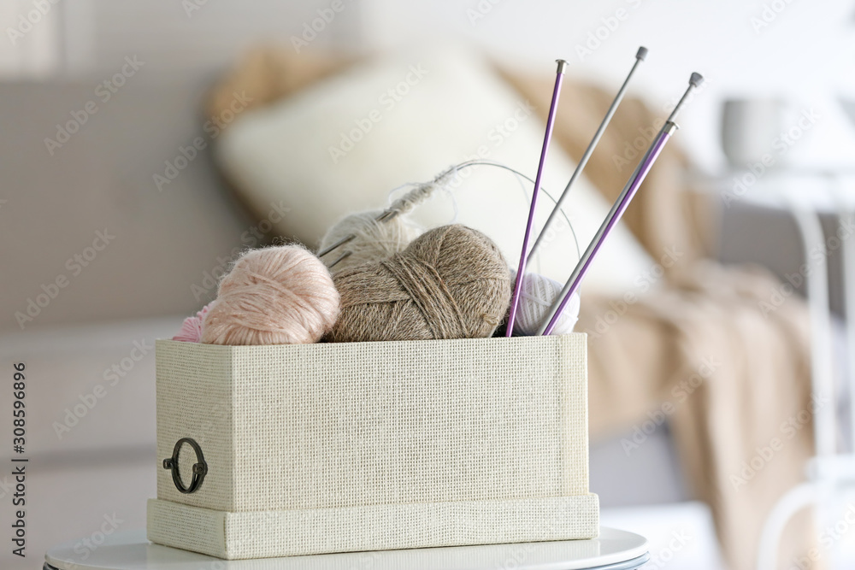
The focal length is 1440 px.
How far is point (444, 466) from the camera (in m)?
0.907
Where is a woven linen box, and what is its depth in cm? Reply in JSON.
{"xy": [370, 446], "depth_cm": 89.4}
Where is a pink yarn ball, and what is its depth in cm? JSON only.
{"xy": [274, 300], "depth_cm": 88.8}
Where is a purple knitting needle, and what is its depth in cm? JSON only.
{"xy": [533, 197], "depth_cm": 94.5}
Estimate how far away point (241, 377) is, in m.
0.875
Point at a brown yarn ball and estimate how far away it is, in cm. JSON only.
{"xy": [426, 290], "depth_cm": 91.9}
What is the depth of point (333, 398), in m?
0.890
